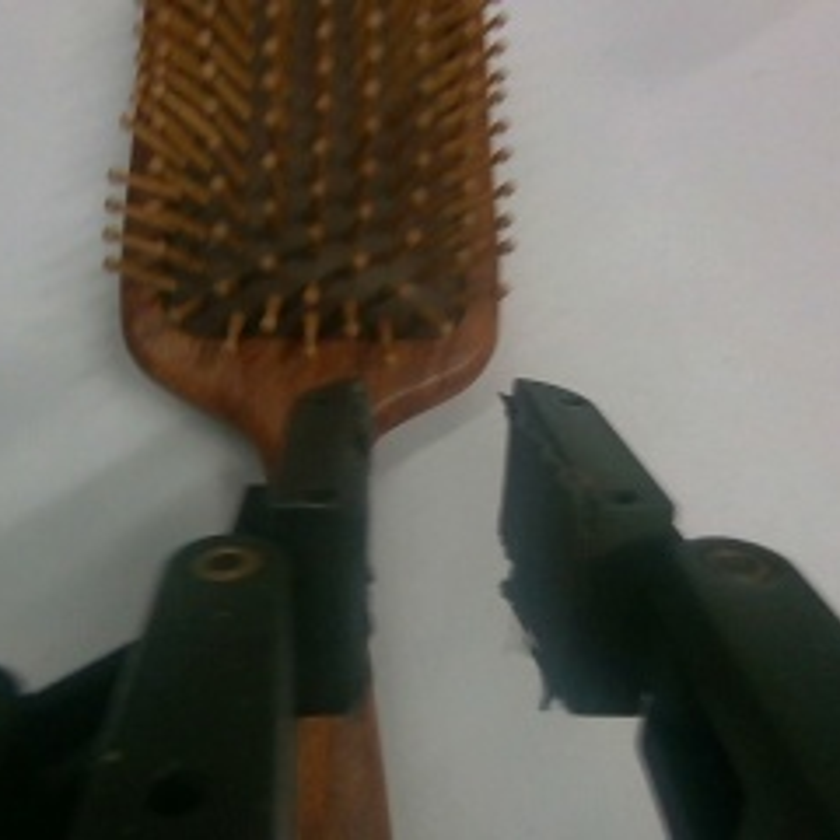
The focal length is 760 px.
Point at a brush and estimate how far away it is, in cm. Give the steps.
Location: (309, 229)
Endpoints: (106, 236), (502, 236)
Size in pixels = 502 - 106 = 396 px
Physical size ≈ 8.7 cm
Depth = focal length * physical size / size in pixels = 760 * 8.7 / 396 = 16.7 cm
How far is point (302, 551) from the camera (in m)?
0.078
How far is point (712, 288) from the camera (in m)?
0.193
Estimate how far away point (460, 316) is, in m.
0.165
